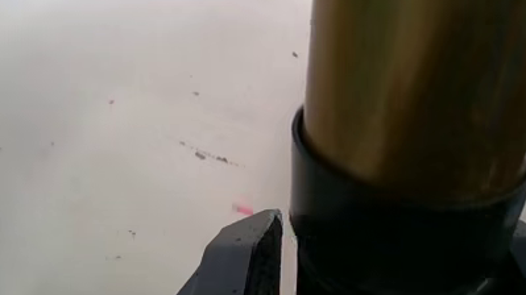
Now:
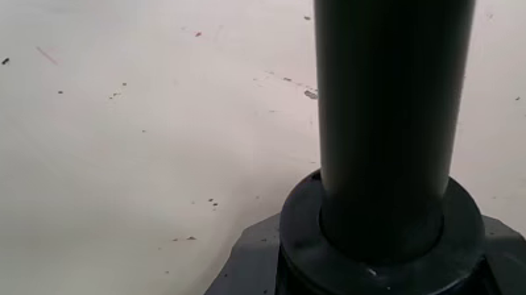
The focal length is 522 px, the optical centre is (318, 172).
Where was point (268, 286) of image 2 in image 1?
on the gripper
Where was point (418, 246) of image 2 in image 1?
on the gripper
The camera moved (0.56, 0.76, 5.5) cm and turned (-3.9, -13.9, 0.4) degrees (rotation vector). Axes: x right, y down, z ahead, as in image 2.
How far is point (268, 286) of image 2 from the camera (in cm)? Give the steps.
In image 1: it moves with the camera, so can't triangulate
Estimated depth ≈ 6.8 cm
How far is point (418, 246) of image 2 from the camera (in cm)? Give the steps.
In image 1: it moves with the camera, so can't triangulate
Estimated depth ≈ 6.8 cm
